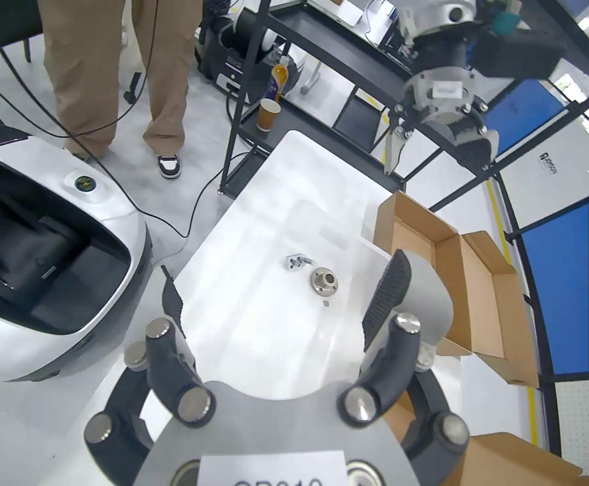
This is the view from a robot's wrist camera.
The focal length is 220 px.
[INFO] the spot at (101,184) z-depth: 57 centimetres.
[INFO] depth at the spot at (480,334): 45 centimetres.
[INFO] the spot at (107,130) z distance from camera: 83 centimetres.
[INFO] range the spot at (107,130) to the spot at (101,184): 43 centimetres.
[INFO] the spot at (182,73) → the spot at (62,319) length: 86 centimetres.
